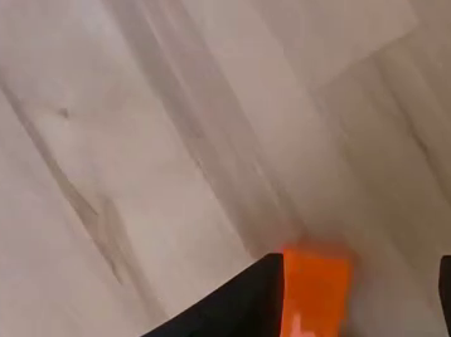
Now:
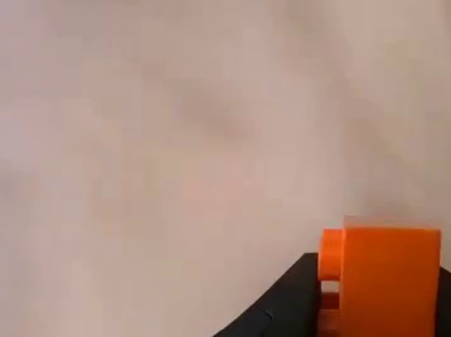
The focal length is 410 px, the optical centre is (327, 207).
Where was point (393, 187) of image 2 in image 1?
[86, 147]
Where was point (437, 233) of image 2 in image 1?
moved
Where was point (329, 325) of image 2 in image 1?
moved
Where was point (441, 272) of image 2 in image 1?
on the gripper
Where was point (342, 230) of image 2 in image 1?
moved
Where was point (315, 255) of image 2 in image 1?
on the gripper
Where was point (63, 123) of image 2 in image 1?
out of view
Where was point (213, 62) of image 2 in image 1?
out of view
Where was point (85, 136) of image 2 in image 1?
out of view
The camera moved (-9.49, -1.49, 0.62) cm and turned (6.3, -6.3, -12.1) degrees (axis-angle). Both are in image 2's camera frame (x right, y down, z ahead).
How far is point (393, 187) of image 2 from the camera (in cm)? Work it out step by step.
Same point in image 1: (86, 147)
Lens distortion: small
With the camera's turn undone = (86, 147) rotated by (-6.3, 6.3, 12.1) degrees = (158, 153)
Disparity in x = 158 - 393 = -235 px
Pixels from centre = 158 - 327 = -169 px
Depth = (focal length * move right - pixels from centre * move ahead) / disparity = (410 * (-9.49) - (-169) * 0.62) / (-235) = (-3890.9 - (-104.78)) / (-235) = -3786.12 / (-235) = 16.1 cm
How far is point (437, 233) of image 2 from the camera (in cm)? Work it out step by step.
Same point in image 1: it moved, so can't triangulate
Depth by eye ≈ 8.1 cm
